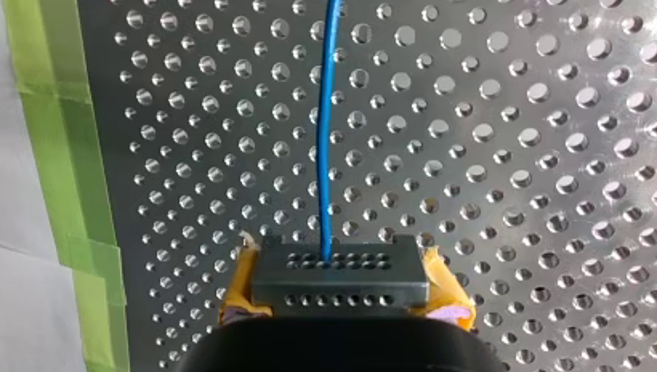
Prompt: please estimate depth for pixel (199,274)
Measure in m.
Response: 0.304 m.

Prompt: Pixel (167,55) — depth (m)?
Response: 0.256 m.

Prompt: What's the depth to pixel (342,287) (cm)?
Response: 10.5 cm.

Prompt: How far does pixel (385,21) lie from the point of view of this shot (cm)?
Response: 22.0 cm.

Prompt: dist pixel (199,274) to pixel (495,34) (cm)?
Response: 21.7 cm.

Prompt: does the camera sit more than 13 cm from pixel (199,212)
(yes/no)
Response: Yes.

